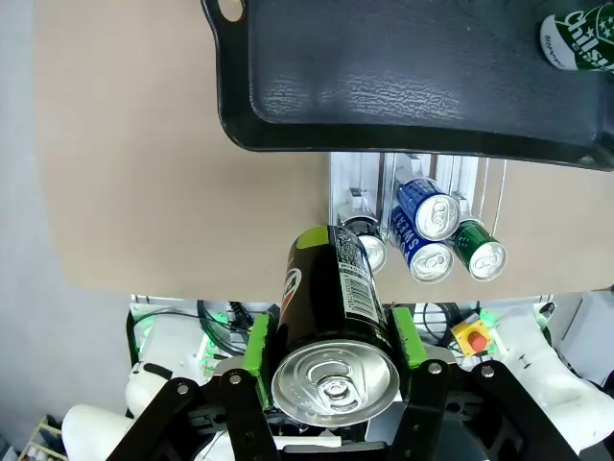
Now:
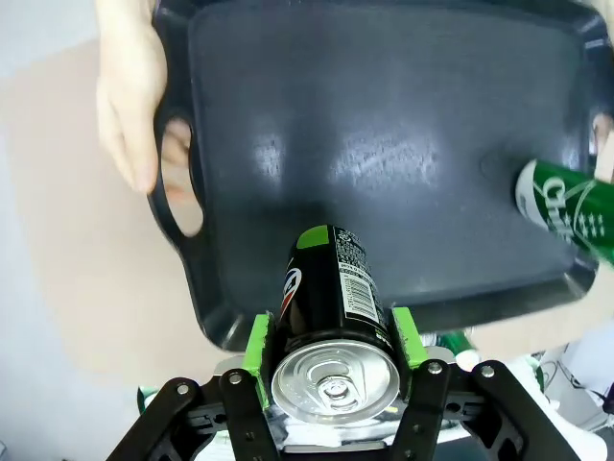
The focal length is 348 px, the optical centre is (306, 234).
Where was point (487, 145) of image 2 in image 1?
out of view
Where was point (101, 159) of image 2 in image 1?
[130, 33]
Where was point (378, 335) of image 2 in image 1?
on the gripper
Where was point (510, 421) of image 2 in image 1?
on the gripper
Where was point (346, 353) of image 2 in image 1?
moved
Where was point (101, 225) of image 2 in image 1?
[119, 98]
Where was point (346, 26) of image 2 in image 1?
out of view
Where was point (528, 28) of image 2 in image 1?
out of view
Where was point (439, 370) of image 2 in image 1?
on the gripper
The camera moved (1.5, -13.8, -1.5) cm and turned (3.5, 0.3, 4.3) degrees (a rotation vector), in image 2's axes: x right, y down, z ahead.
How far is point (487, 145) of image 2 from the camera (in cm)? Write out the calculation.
In image 1: out of view, so can't triangulate
Depth by eye: about 25.2 cm
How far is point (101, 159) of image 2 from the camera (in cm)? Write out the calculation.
In image 1: (130, 33)
Lens distortion: too large to triangulate
Depth by eye: about 42.5 cm
